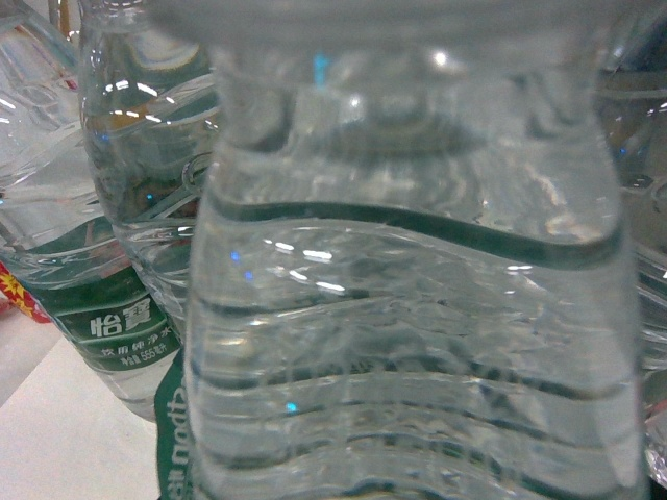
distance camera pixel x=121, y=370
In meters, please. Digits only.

0.190

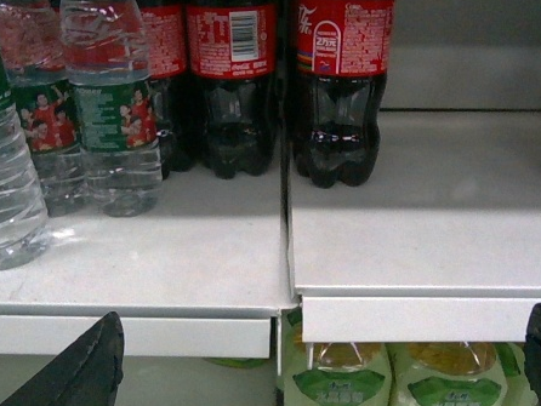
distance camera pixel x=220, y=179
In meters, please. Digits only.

0.482

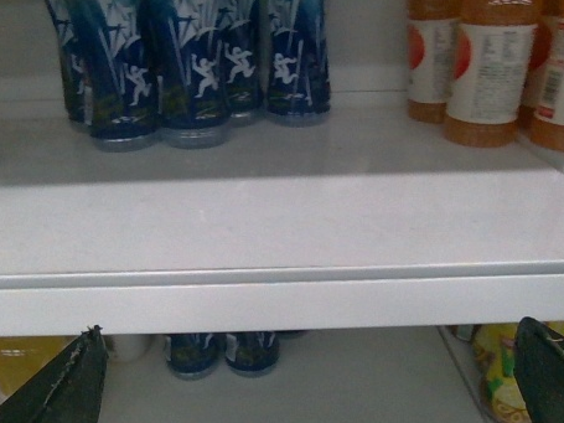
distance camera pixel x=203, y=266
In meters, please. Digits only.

0.293

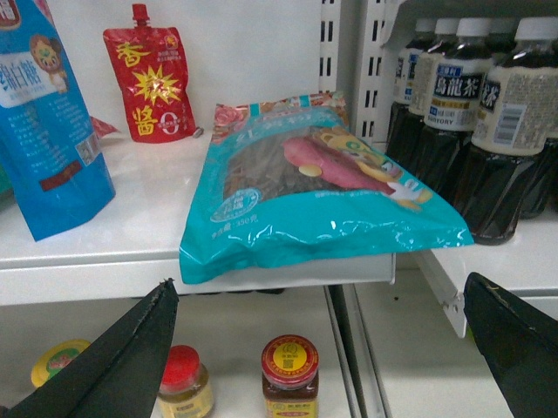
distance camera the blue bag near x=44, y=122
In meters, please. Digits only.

0.278

